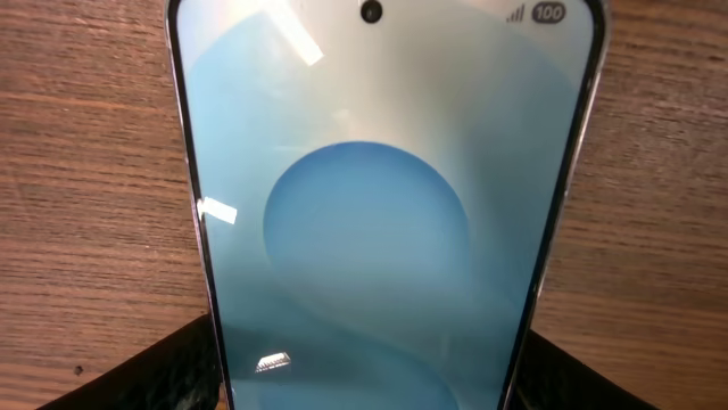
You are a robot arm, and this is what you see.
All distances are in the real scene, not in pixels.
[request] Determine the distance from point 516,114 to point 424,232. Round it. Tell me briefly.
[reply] Best guess: 3 cm.
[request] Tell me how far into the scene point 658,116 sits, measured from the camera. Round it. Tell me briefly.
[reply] About 8 cm.
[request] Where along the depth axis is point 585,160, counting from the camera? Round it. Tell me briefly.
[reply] Depth: 8 cm.
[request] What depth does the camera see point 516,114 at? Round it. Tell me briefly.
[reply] Looks like 7 cm.
